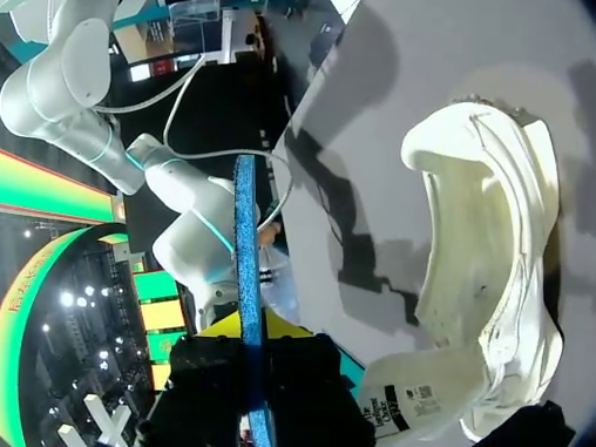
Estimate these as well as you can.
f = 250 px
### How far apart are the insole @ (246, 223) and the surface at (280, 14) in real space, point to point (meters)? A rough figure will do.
about 3.1m

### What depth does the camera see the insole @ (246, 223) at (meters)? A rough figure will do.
about 0.1m

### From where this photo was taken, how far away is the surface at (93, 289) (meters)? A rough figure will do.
about 4.5m

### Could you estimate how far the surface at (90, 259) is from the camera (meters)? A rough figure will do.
about 4.6m

